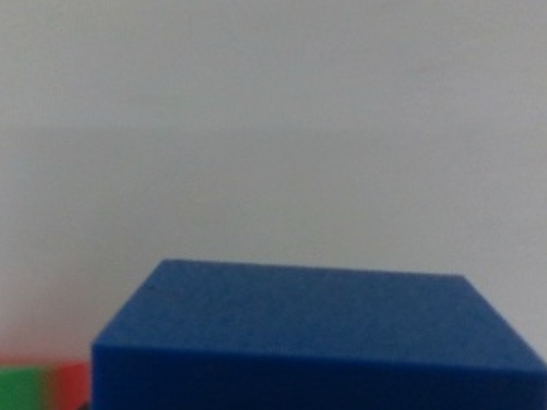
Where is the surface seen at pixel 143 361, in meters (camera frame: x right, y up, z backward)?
(-0.015, -0.018, -0.095)

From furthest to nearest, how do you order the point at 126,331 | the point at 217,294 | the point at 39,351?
the point at 39,351
the point at 217,294
the point at 126,331

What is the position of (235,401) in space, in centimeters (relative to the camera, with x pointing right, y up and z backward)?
(-0.4, -2.3, -9.6)

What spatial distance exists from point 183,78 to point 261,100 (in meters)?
0.033

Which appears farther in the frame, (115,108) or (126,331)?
(115,108)

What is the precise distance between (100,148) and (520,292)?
17.6cm

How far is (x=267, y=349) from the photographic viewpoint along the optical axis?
0.319ft

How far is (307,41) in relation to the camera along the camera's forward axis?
0.343m

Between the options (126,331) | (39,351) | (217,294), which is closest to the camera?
(126,331)

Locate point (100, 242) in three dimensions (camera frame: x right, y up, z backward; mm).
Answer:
(-69, -15, -333)

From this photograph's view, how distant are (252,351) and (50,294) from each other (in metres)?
0.250

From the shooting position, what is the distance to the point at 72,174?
33.6 centimetres

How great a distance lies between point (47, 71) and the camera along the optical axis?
0.341 metres

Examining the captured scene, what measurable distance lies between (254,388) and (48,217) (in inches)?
10.03

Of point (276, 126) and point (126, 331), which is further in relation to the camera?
point (276, 126)

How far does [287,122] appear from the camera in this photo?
339mm

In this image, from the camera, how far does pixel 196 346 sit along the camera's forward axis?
0.097 m

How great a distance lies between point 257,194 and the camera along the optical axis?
0.335 meters

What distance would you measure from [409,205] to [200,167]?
0.279 feet

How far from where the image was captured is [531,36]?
342 mm

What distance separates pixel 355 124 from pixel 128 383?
0.833ft

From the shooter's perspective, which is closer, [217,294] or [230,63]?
[217,294]

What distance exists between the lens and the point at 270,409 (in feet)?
0.314
